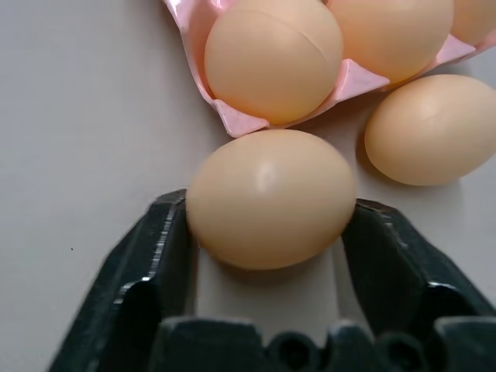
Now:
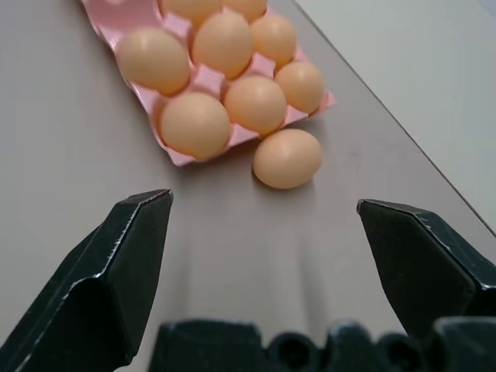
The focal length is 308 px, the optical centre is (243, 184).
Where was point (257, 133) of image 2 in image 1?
[387, 79]
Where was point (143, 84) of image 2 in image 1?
out of view
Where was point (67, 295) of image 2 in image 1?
on the gripper
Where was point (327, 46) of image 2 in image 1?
out of view
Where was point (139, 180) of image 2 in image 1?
[164, 158]
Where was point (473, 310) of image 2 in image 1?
on the gripper
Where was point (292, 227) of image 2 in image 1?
hidden
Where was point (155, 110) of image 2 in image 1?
[195, 26]
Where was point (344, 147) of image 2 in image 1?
out of view
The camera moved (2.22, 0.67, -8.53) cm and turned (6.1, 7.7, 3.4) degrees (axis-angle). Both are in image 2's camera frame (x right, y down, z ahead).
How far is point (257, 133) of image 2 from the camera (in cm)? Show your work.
In image 1: (387, 79)
Lens distortion: small
With the camera's turn undone = (387, 79) rotated by (-6.1, -7.7, -3.4) degrees = (331, 112)
Disparity in x = 331 − 257 = 74 px
Pixels from centre = 331 − 243 = 88 px
Depth = (focal length × move right − pixels from centre × move ahead) ÷ disparity = (308 × 2.22 − 88 × (-8.53)) ÷ 74 = (683.76 − (-750.64)) ÷ 74 = 1434.4 ÷ 74 = 19.4 cm
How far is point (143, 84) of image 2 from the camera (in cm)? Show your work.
In image 1: out of view, so can't triangulate
Depth ≈ 18.1 cm
